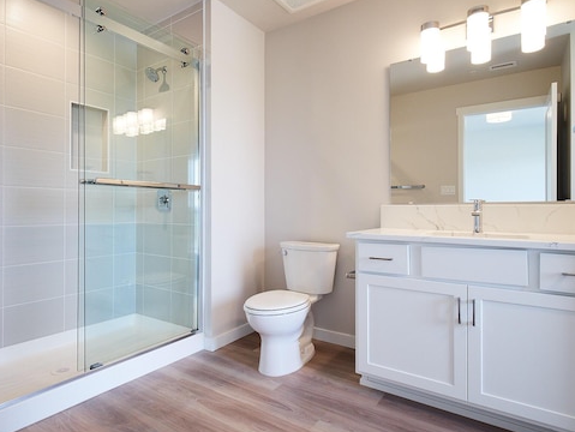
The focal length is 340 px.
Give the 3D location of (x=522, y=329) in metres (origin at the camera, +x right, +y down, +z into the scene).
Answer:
(0.97, 0.47, 1.49)

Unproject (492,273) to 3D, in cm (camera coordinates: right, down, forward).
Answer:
(89, 25, 156)

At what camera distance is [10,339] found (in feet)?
7.18

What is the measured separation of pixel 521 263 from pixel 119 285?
222 centimetres

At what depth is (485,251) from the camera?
5.16 ft

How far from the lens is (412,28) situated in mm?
2239

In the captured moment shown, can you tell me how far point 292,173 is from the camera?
274cm

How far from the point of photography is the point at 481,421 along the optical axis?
1674 mm

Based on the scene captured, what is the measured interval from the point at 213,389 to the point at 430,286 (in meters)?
1.28

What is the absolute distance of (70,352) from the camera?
92.1 inches

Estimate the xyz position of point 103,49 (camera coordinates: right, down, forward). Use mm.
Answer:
(-1069, -967, 1928)

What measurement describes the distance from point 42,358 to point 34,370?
0.59 feet

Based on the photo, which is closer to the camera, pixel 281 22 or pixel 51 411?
pixel 51 411

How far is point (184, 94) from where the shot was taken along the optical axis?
238 cm

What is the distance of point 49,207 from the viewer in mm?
2377

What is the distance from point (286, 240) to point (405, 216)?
37.3 inches

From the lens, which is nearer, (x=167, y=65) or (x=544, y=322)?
(x=544, y=322)

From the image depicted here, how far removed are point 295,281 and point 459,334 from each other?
3.64 feet

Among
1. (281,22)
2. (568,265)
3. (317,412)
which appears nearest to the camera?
(568,265)

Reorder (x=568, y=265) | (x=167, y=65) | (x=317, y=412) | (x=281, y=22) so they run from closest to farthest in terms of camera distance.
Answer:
1. (x=568, y=265)
2. (x=317, y=412)
3. (x=167, y=65)
4. (x=281, y=22)

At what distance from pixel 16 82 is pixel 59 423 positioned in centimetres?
208

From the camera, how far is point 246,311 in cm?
203
